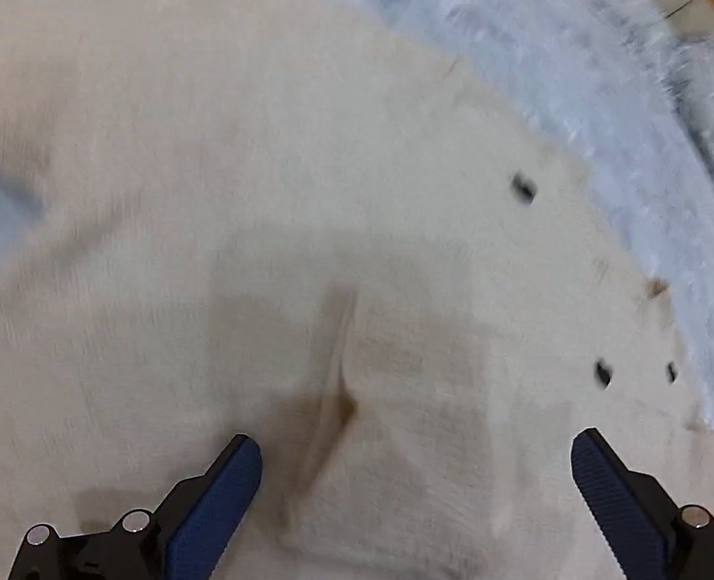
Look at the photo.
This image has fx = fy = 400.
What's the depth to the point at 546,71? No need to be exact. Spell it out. Thirty-three centimetres.
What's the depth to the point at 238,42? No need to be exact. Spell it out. Fifteen centimetres.
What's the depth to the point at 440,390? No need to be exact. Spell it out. Fifteen centimetres.
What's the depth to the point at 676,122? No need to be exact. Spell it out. Eighty-seven centimetres.
